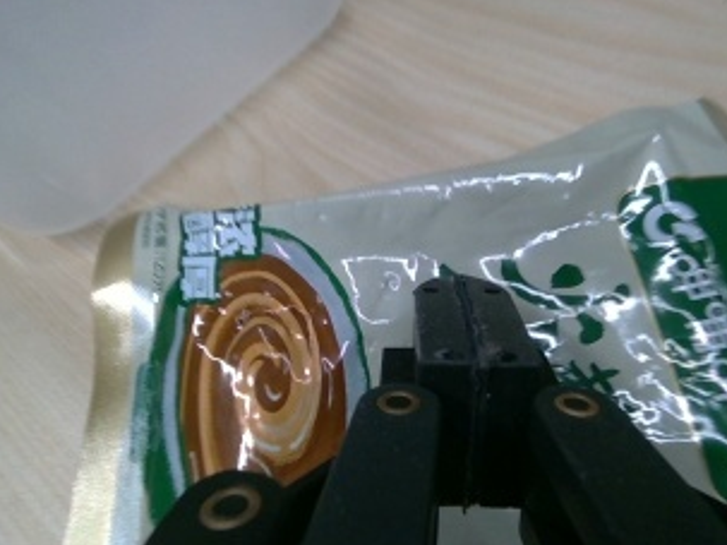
<question>Depth estimate for the spot at pixel x=629, y=260, please. [meters]</question>
<answer>0.116</answer>
<question>Which has the larger distance to the camera, the packet at x=257, y=361 or the tub at x=77, y=87?</question>
<answer>tub</answer>
<question>Give me the depth of the spot at pixel x=361, y=219. [meters]</question>
<answer>0.124</answer>
<question>Depth estimate for the spot at pixel x=49, y=44, please. [meters]</question>
<answer>0.166</answer>
<question>Along the viewing direction, how far away is the spot at pixel x=725, y=186? [meters]</question>
<answer>0.119</answer>
<question>Give me the range from the camera to the spot at pixel x=106, y=277. [meters]</question>
<answer>0.138</answer>
<question>Given 0.3 m, is the spot at pixel x=65, y=375 nearer the camera than that? (Y/N)</question>
<answer>Y.</answer>
<question>Estimate, in the real 3D scene, the distance from the spot at pixel x=361, y=219 to the packet at x=257, y=361. [meters]</question>
<answer>0.040</answer>
